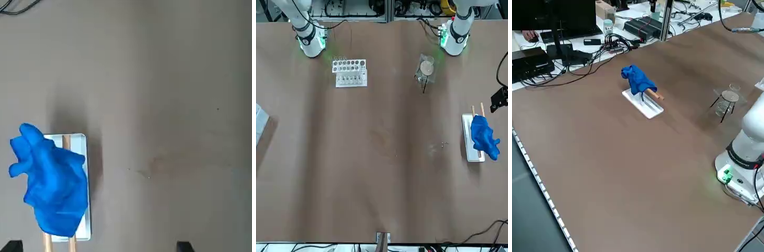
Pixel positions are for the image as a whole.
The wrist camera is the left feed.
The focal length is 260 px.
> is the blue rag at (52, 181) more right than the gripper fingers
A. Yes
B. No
B
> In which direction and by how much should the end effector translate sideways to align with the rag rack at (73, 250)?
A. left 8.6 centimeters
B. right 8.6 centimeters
A
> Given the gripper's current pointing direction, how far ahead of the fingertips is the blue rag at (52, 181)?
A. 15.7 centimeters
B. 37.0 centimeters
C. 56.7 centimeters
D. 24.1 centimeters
D
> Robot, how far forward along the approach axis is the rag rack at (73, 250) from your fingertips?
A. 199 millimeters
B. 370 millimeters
B
